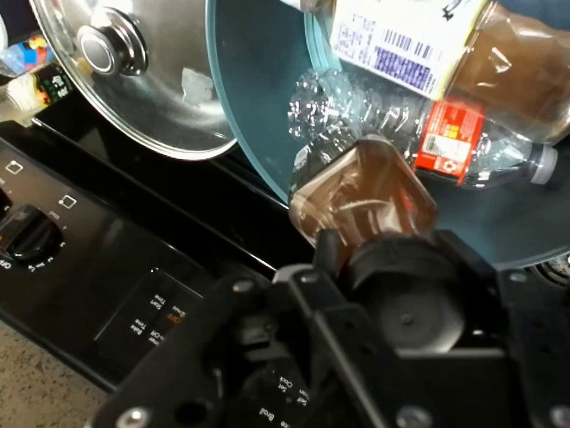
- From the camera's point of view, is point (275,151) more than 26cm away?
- Yes
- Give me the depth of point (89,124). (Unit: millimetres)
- 617mm
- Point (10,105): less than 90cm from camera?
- Yes
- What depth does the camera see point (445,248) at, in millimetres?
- 148mm
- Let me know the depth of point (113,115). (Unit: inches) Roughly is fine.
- 20in
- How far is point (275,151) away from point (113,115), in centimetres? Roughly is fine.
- 24cm
